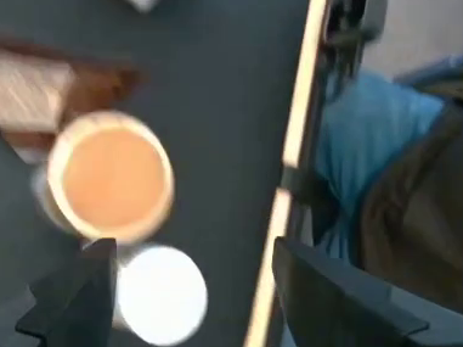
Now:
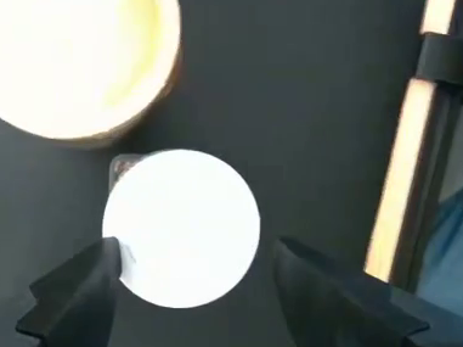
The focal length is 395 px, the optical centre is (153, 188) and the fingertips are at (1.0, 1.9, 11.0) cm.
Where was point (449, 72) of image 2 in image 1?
[298, 187]
